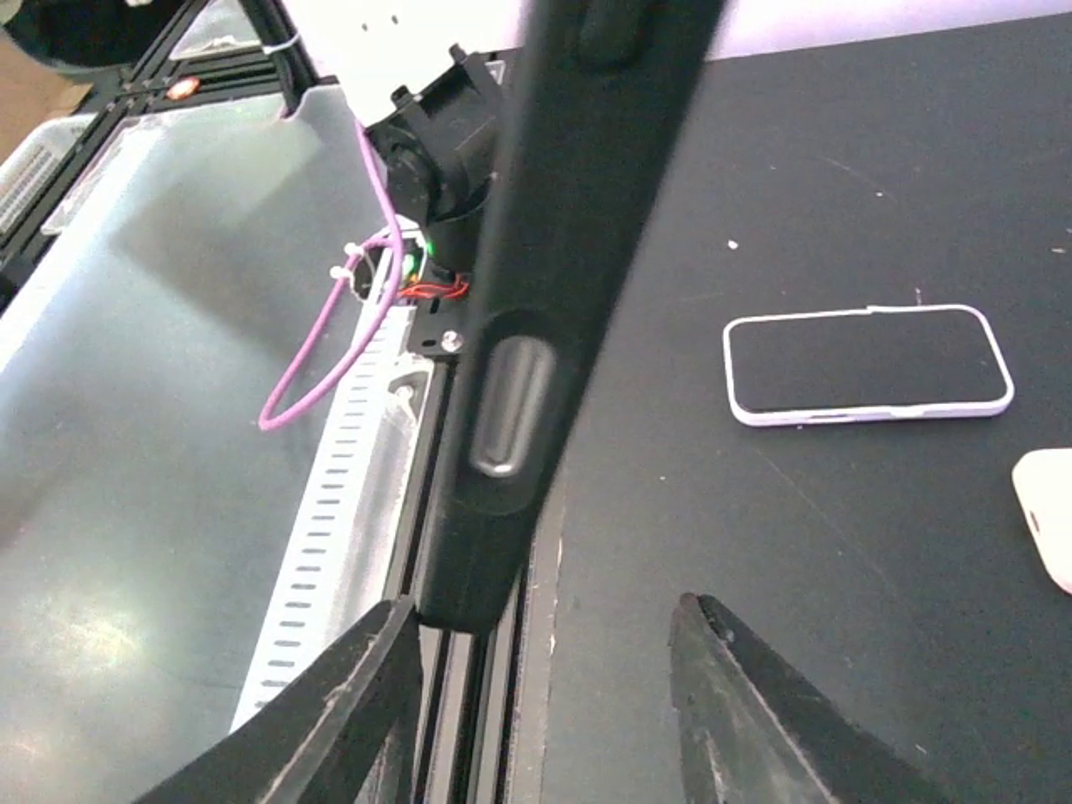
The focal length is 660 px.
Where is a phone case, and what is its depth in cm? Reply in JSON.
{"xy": [943, 409], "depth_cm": 36.1}
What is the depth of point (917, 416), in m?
0.37
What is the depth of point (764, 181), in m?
0.51
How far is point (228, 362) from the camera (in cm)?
51.4
